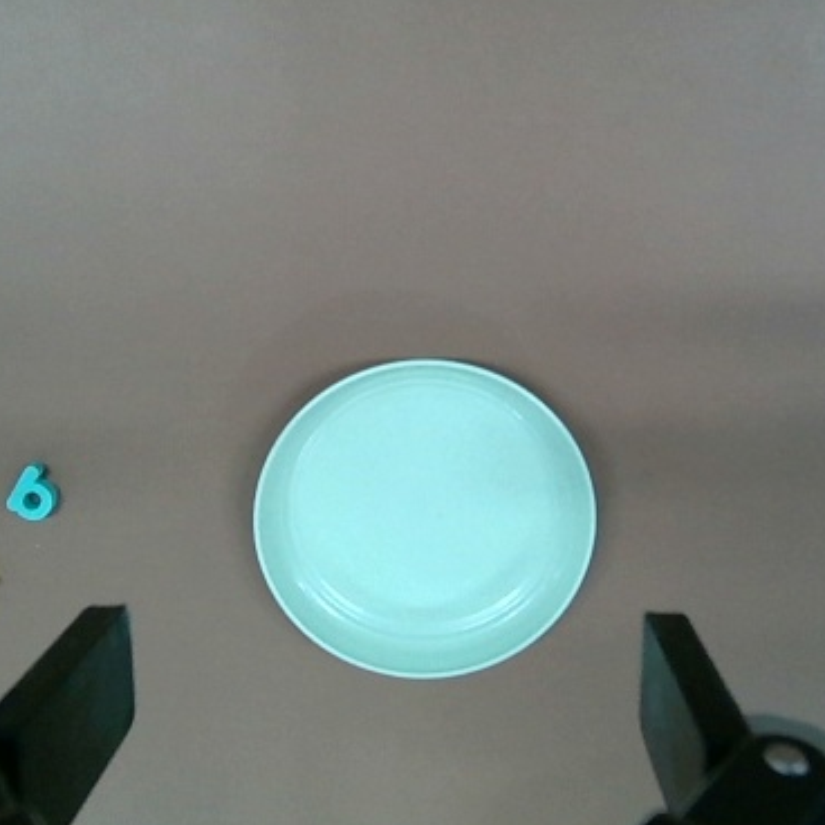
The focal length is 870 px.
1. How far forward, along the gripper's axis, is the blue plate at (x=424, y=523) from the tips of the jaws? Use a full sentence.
Projected onto the approach axis, the distance from the fingertips to the blue plate at (x=424, y=523) comes to 349 mm.
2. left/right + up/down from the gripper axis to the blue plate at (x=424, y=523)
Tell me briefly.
Shift 2 mm left and 107 mm down.
